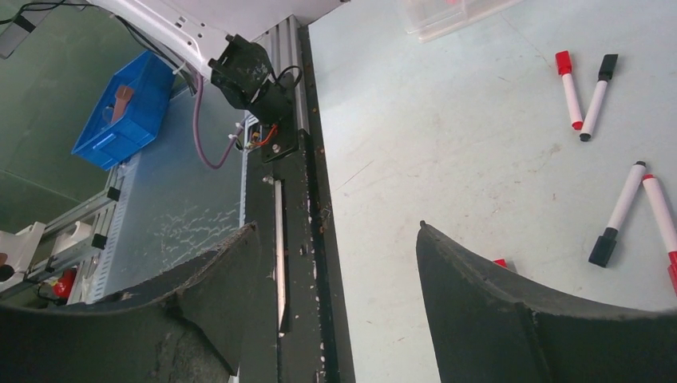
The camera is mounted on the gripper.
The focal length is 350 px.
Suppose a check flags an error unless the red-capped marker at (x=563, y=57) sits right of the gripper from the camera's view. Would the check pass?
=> yes
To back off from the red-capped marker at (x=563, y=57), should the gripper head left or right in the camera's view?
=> left
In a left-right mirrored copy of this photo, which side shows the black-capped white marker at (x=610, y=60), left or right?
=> left
